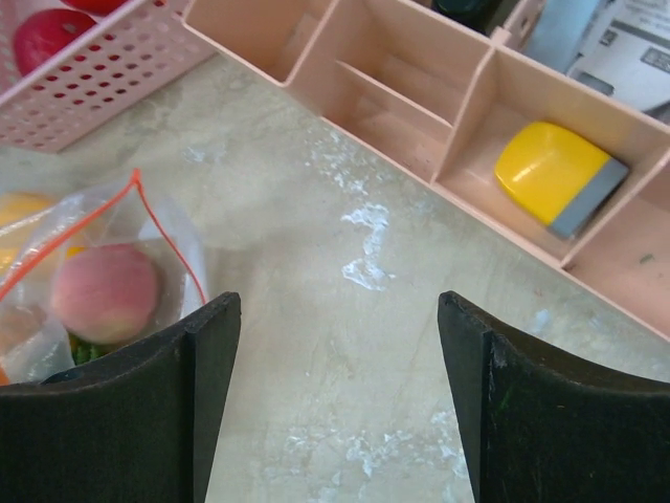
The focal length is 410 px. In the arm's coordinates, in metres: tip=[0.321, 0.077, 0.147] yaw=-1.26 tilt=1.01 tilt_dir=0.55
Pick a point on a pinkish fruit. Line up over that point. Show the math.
Pinkish fruit: pixel (106, 287)
Where the gripper would land: (413, 294)
Error right in the picture ≈ -0.193 m
Error up in the picture ≈ 0.005 m
Picture right, in the arm's axes = (cos(yaw), sin(yaw)) = (cos(-1.26), sin(-1.26)) = (0.306, -0.952)
Picture up, in the arm's axes = (-sin(yaw), cos(yaw)) = (0.952, 0.306)
Move = error right × picture right + error up × picture up = -0.193 × (0.306, -0.952) + 0.005 × (0.952, 0.306) = (-0.054, 0.185) m
Goal = tip + move = (0.321, 0.077) + (-0.054, 0.185) = (0.267, 0.262) m
Length of the move = √((-0.054)² + 0.185²) = 0.193 m
Lined up to begin with (within 0.02 m)? 0.193 ≥ 0.02, so no
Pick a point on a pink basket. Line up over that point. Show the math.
Pink basket: pixel (140, 47)
Where the gripper would land: (413, 294)
Error right in the picture ≈ -0.178 m
Error up in the picture ≈ 0.176 m
Picture right, in the arm's axes = (cos(yaw), sin(yaw)) = (cos(-1.26), sin(-1.26)) = (0.306, -0.952)
Picture up, in the arm's axes = (-sin(yaw), cos(yaw)) = (0.952, 0.306)
Move = error right × picture right + error up × picture up = -0.178 × (0.306, -0.952) + 0.176 × (0.952, 0.306) = (0.113, 0.223) m
Goal = tip + move = (0.321, 0.077) + (0.113, 0.223) = (0.434, 0.300) m
Length of the move = √(0.113² + 0.223²) = 0.250 m
Lined up to begin with (within 0.02 m)? 0.250 ≥ 0.02, so no
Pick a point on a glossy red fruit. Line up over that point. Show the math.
Glossy red fruit: pixel (49, 30)
Where the gripper would land: (413, 294)
Error right in the picture ≈ -0.243 m
Error up in the picture ≈ 0.192 m
Picture right, in the arm's axes = (cos(yaw), sin(yaw)) = (cos(-1.26), sin(-1.26)) = (0.306, -0.952)
Picture up, in the arm's axes = (-sin(yaw), cos(yaw)) = (0.952, 0.306)
Move = error right × picture right + error up × picture up = -0.243 × (0.306, -0.952) + 0.192 × (0.952, 0.306) = (0.108, 0.290) m
Goal = tip + move = (0.321, 0.077) + (0.108, 0.290) = (0.429, 0.367) m
Length of the move = √(0.108² + 0.290²) = 0.309 m
Lined up to begin with (within 0.02 m)? 0.309 ≥ 0.02, so no
